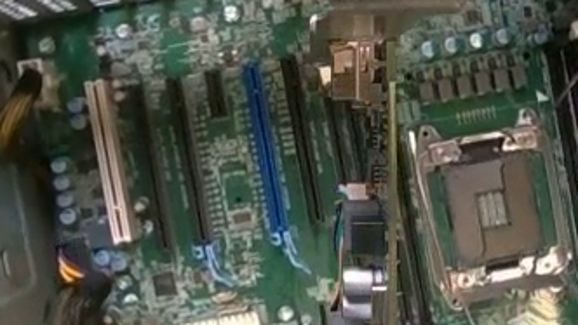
Tell me the width of the CPU socket in the real world.
[A] 0.078 metres
[B] 0.167 metres
[A]
